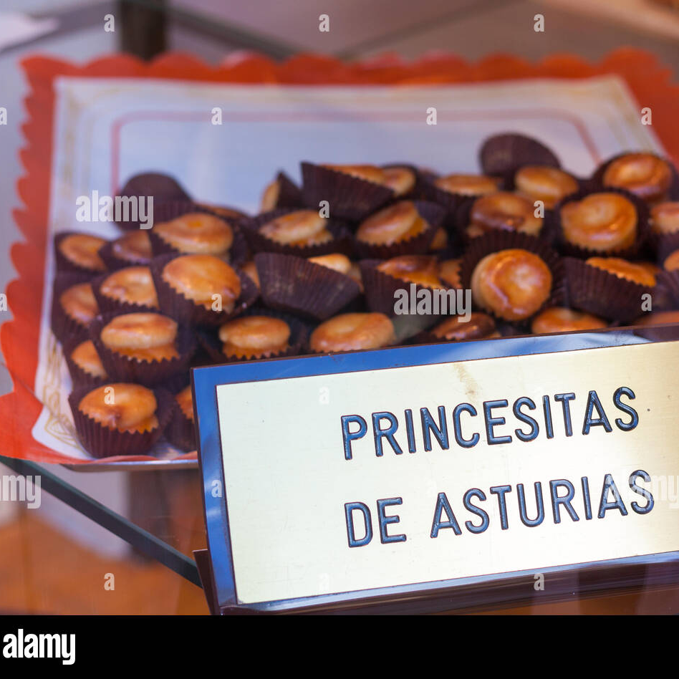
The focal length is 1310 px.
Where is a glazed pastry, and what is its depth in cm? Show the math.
Position in the image: (352, 332)
Endpoints: (310, 339), (392, 326)
Apparent size = √((392 - 310)² + (339 - 326)²) = 83 px
Physical size ≈ 2.8 cm
Distance = focal length · physical size / apparent size = 1310 · 2.8 / 83 = 44.2 cm
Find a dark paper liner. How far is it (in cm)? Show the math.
Position in the image: (292, 343)
Endpoints: (200, 346), (311, 329)
Apparent size = √((311 - 200)² + (346 - 329)²) = 112 px
Physical size ≈ 3.9 cm
Distance = focal length · physical size / apparent size = 1310 · 3.9 / 112 = 45.6 cm
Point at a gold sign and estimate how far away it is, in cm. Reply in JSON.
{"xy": [484, 467], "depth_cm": 36.7}
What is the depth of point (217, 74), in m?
0.644
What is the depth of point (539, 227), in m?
0.496
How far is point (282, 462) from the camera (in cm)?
36.2
